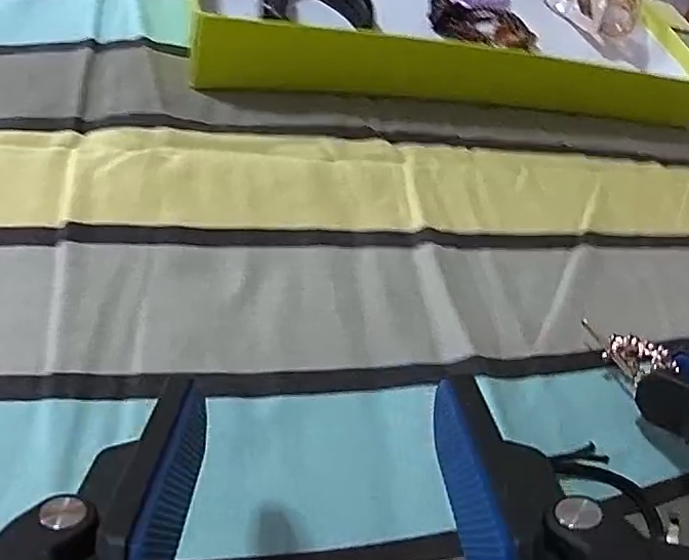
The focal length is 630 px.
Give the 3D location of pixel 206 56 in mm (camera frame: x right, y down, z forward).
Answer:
(-52, -85, 226)

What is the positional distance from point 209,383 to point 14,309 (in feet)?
0.201

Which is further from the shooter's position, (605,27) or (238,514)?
(605,27)

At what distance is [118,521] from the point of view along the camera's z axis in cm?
7.9

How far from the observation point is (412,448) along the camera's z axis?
171 mm

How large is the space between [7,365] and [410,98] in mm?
194

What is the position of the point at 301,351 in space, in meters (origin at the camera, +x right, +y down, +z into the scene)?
(-0.012, 0.021, 0.181)

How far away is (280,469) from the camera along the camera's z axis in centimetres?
15.9

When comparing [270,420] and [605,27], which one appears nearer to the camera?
[270,420]

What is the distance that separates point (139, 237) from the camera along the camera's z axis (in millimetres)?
190

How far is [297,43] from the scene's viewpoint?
227 mm

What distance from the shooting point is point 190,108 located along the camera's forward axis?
0.231 meters

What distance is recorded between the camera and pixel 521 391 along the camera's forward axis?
19.0 cm

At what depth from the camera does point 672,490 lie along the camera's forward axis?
0.590ft

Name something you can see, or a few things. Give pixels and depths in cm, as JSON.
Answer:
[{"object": "lime-green tray", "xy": [430, 83], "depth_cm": 25.8}]

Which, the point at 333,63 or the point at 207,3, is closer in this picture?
the point at 333,63

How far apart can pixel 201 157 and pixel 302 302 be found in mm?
67

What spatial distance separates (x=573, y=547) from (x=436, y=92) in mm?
221
